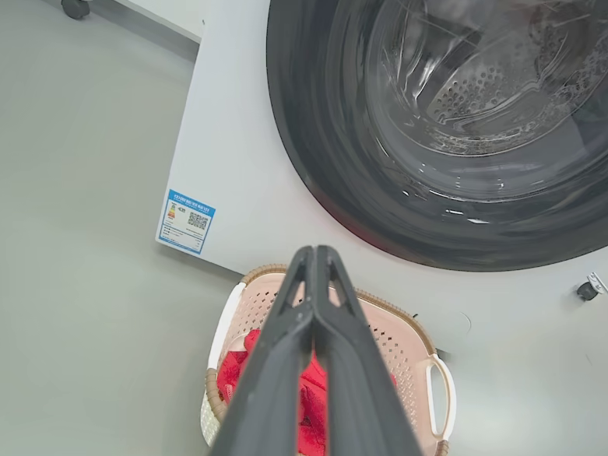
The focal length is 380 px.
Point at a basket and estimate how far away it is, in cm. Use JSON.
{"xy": [402, 338], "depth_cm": 56.7}
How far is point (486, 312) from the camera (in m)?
0.636
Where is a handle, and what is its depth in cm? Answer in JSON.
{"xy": [437, 362], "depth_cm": 52.6}
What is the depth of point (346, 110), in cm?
41.7
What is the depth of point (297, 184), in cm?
50.1
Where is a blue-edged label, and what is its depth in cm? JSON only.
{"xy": [188, 218], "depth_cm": 57.2}
